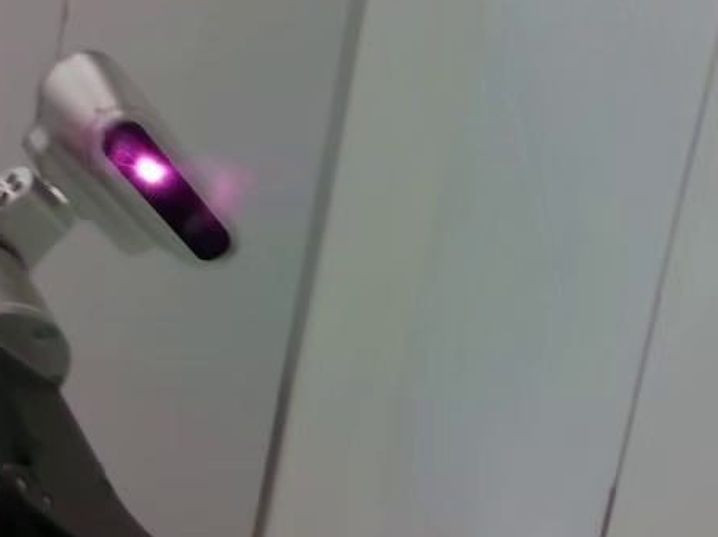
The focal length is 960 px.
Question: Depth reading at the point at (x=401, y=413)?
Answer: Approximately 36.7 inches

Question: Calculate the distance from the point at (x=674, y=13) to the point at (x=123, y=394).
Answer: Approximately 43.0 inches

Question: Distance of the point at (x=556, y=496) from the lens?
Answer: Approximately 26.0 inches

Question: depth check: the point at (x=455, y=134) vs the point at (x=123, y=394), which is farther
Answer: The point at (x=123, y=394)

